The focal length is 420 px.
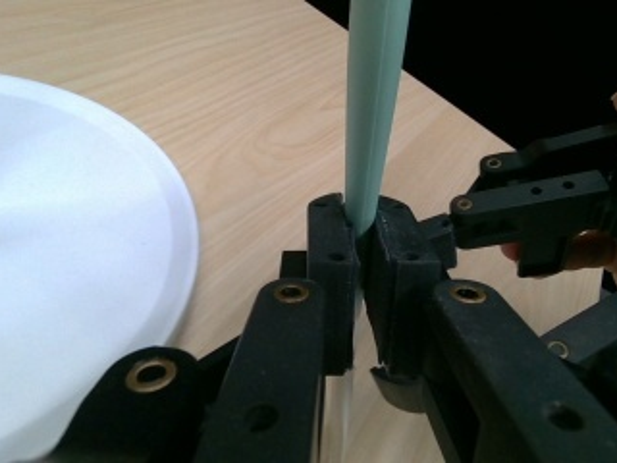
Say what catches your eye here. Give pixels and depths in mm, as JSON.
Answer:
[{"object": "spatula", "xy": [376, 116], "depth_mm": 80}]

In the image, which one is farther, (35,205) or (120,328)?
(35,205)

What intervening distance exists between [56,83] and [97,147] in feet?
0.224

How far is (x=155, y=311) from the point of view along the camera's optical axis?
0.600 ft

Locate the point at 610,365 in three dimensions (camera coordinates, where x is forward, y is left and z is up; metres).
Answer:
(0.058, -0.043, -0.019)

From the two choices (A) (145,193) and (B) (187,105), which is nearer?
(A) (145,193)

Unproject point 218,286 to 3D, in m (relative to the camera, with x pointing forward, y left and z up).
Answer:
(0.213, 0.045, -0.028)

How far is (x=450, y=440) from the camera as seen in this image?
0.226 ft

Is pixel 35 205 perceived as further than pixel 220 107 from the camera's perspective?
No

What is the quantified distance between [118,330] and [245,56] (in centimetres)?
25.3

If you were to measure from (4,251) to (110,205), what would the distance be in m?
0.047

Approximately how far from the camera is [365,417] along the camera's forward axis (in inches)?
7.75

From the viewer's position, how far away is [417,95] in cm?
40.3

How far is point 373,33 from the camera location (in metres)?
0.069

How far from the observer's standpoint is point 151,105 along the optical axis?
27.4 centimetres

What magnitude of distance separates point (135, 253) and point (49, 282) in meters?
0.036

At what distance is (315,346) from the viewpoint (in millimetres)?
63

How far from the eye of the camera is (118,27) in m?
0.312
